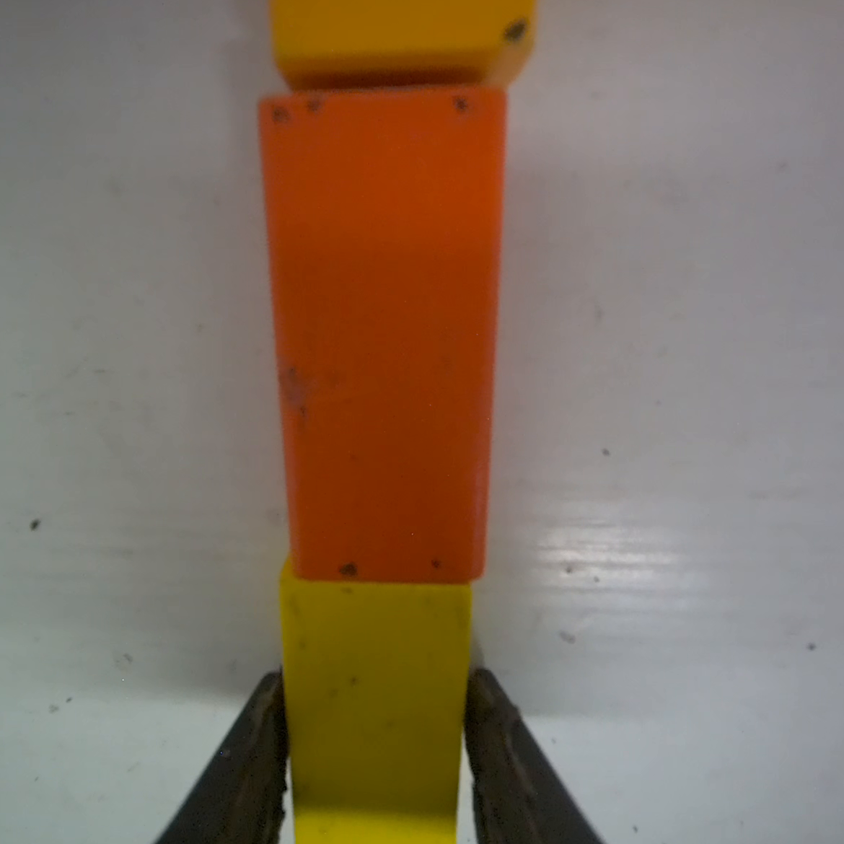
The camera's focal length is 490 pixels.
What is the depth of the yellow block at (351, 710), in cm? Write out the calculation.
Actual span: about 2.9 cm
Edges: (286, 710), (463, 710)
Apparent span = 463 - 286 = 177 px
Depth = focal length * actual span / apparent span = 490 * 2.9 / 177 = 8.0 cm
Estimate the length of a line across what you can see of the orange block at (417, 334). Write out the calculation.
Actual span: about 2.9 cm
Edges: (275, 334), (494, 334)
Apparent span = 494 - 275 = 219 px
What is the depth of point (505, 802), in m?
0.069
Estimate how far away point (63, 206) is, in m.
0.073
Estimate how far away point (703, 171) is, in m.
0.066
